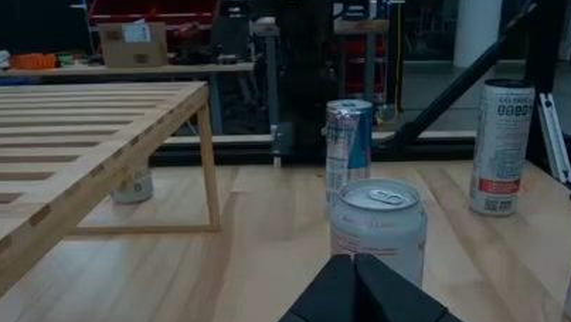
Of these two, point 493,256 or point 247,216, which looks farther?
point 247,216

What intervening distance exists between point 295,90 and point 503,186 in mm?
337

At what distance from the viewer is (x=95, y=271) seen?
46.4cm

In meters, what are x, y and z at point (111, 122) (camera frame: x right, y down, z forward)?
(-0.119, -0.026, 0.326)

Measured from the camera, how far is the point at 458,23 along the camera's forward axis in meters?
4.624

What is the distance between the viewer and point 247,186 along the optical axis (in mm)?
673

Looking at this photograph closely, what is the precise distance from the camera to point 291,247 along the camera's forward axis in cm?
49.2

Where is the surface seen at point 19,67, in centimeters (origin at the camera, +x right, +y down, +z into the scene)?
(-169.0, -58.8, 308.6)

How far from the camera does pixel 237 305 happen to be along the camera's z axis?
397 millimetres

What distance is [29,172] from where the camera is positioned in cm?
22.8

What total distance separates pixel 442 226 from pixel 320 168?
0.843ft

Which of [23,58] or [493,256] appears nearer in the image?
[493,256]

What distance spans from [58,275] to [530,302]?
0.447 m

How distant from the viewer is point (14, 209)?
7.24 inches

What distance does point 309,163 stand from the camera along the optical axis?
76.2cm

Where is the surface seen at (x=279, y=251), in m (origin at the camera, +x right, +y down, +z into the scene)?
(-0.006, 0.097, 0.486)

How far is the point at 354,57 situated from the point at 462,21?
1.715 meters

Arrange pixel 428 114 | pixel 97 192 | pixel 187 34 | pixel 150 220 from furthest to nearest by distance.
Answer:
pixel 187 34 → pixel 428 114 → pixel 150 220 → pixel 97 192

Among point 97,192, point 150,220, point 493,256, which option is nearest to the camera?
point 97,192

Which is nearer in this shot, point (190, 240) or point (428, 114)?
point (190, 240)

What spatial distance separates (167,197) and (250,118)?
313.7 cm

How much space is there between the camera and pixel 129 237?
1.752ft

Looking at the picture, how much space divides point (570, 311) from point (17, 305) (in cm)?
47.5
